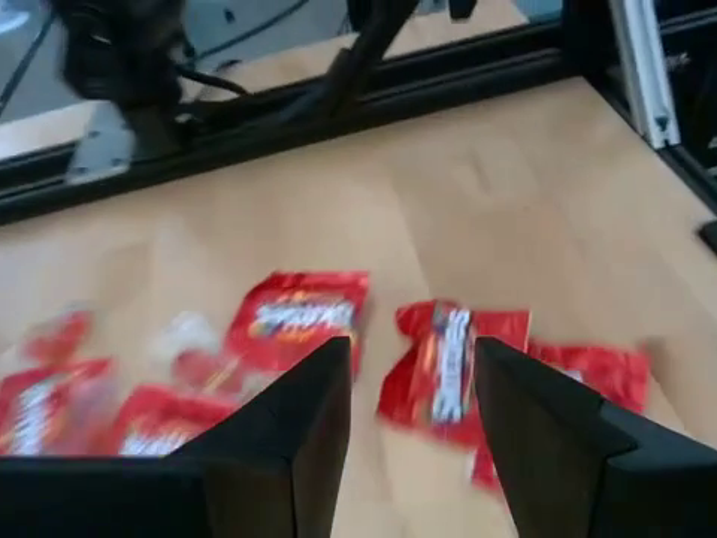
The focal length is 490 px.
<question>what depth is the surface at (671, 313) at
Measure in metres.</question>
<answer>~0.260 m</answer>
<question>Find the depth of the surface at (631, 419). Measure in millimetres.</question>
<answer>~65 mm</answer>
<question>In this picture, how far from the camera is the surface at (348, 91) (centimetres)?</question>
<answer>~39.2 cm</answer>
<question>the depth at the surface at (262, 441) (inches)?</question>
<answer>~2.4 in</answer>
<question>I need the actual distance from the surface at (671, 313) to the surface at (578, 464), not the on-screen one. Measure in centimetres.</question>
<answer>~24.7 cm</answer>
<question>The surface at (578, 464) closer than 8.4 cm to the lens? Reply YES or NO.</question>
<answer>YES</answer>
